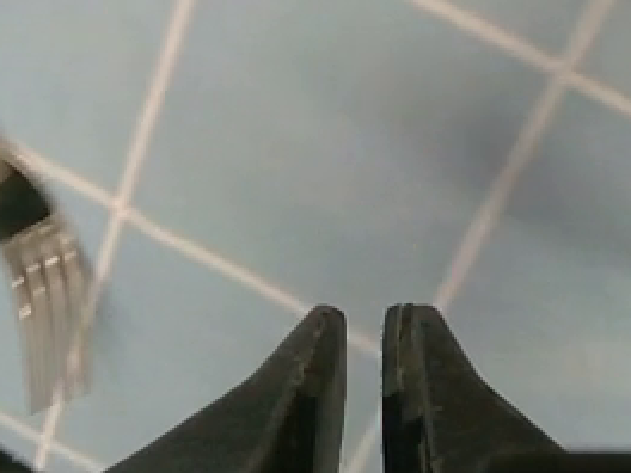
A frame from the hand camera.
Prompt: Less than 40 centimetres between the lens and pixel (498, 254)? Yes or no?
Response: yes

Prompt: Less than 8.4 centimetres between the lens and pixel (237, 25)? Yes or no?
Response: no

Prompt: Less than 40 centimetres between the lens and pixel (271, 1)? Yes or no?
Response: yes

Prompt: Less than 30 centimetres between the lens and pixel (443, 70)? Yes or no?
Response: yes

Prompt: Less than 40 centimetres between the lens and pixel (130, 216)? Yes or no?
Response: yes

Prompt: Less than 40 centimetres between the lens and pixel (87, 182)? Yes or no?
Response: yes

